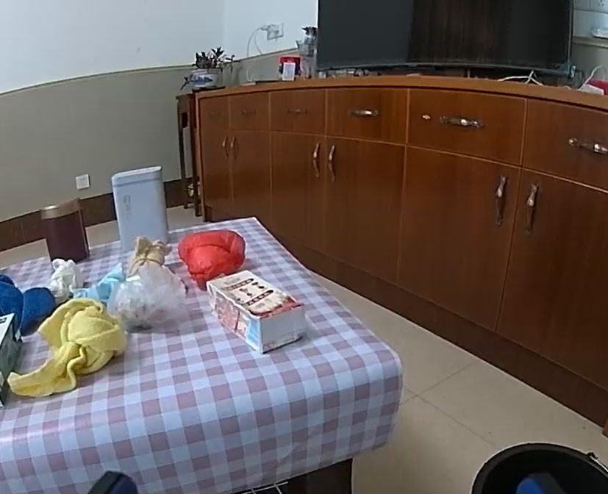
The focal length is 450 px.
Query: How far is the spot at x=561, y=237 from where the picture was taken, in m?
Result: 0.917 metres or so.
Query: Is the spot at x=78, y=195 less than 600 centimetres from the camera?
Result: yes
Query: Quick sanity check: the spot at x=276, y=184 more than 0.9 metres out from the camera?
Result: yes
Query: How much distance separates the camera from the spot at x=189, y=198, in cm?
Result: It's about 281.4 centimetres away.
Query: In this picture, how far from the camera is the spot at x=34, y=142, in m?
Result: It's roughly 2.356 metres from the lens.
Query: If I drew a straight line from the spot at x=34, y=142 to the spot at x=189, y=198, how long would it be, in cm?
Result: ~108.0 centimetres
